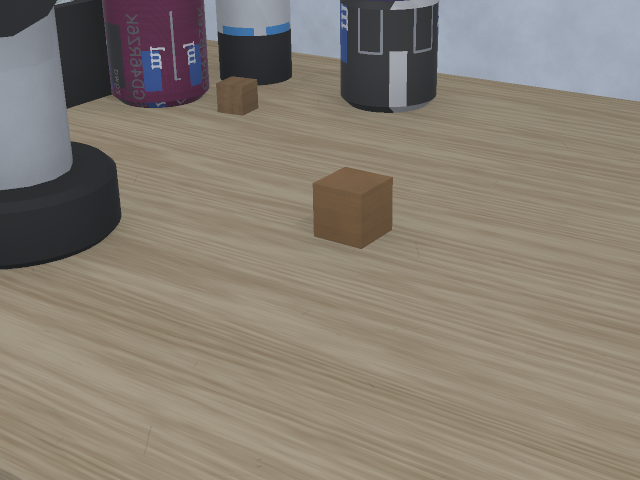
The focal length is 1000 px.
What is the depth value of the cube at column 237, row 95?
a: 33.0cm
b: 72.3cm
b: 72.3cm

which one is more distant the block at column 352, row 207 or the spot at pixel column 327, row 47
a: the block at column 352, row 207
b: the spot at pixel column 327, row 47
b: the spot at pixel column 327, row 47

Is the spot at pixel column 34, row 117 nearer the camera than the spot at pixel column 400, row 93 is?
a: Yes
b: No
a: Yes

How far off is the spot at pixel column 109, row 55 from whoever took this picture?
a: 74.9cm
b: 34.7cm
a: 74.9cm

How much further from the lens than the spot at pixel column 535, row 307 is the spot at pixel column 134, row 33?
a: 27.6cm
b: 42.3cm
a: 27.6cm

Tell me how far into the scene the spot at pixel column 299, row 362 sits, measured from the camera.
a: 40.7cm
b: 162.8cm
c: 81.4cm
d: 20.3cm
a: 40.7cm

